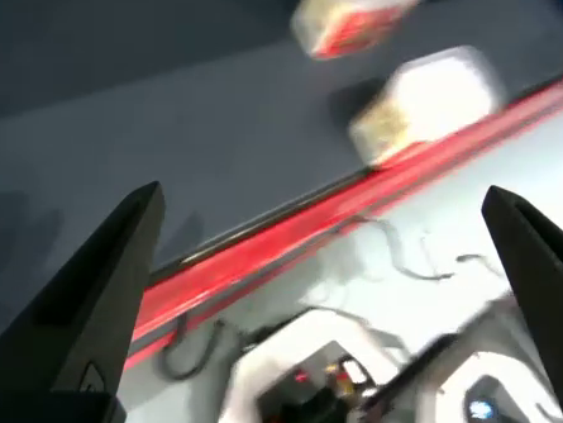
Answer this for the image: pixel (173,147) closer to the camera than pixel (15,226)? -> No.
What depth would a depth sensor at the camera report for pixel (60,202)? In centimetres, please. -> 29.4
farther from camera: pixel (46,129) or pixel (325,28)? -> pixel (325,28)
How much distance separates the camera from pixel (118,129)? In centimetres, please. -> 31.7
